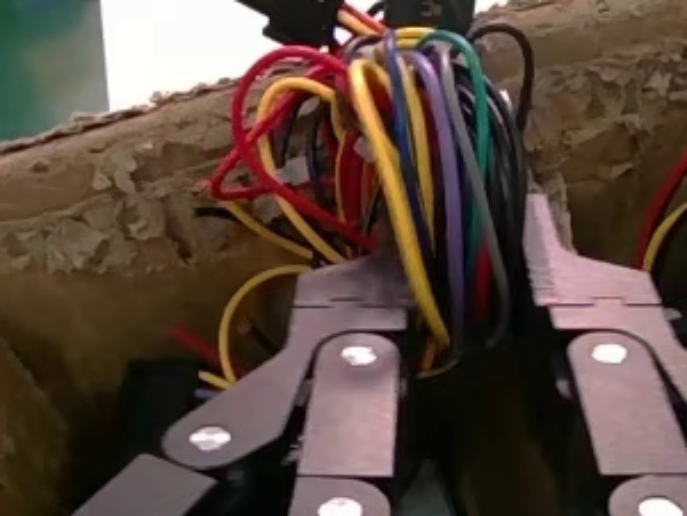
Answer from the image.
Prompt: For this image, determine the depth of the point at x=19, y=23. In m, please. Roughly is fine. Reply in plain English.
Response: 1.75 m from the camera.

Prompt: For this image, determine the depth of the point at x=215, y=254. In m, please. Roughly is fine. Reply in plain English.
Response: 0.21 m from the camera.

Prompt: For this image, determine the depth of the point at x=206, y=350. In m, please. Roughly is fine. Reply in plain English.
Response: 0.23 m from the camera.

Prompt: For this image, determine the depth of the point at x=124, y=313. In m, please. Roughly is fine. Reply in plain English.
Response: 0.21 m from the camera.

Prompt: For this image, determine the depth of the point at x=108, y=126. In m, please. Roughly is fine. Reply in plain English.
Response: 0.19 m from the camera.

